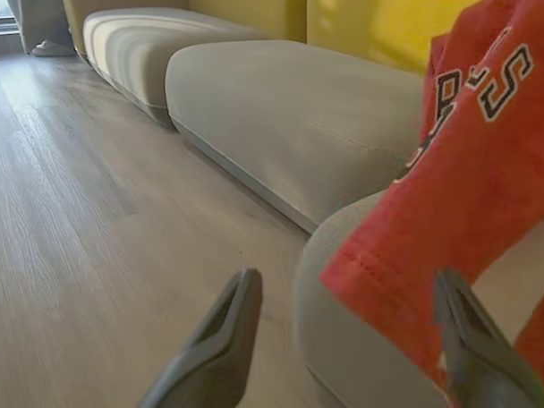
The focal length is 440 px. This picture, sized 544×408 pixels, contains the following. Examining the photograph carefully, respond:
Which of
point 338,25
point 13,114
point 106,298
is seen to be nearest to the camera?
point 106,298

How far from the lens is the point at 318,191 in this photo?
97.7cm

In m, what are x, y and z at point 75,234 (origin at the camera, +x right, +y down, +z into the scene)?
(-0.495, 0.082, 1.224)

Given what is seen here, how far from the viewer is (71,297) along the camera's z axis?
1.003 m

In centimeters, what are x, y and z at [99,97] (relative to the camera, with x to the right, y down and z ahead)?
(-81.4, -51.1, 231.9)

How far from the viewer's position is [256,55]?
1.396m

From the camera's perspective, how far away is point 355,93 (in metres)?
1.042

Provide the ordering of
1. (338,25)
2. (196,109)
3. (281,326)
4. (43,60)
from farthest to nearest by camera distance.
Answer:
(43,60)
(338,25)
(196,109)
(281,326)

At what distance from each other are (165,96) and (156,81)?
0.058m

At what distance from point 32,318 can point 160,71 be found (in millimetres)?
1070

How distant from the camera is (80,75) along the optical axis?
270.4 cm

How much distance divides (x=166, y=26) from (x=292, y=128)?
1.143m

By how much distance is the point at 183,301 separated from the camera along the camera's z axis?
96.3cm

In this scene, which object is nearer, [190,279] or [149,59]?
[190,279]

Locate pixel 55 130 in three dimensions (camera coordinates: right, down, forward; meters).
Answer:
(-0.843, -0.287, 1.920)

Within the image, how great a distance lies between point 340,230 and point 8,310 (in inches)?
30.27

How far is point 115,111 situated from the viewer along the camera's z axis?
211.9 cm

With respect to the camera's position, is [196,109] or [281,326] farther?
[196,109]

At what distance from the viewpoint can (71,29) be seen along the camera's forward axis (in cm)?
282.9

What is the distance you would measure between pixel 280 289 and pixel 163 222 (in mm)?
439

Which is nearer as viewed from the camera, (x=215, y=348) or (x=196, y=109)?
(x=215, y=348)

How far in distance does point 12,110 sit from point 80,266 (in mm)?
1369

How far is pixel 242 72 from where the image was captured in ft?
4.180
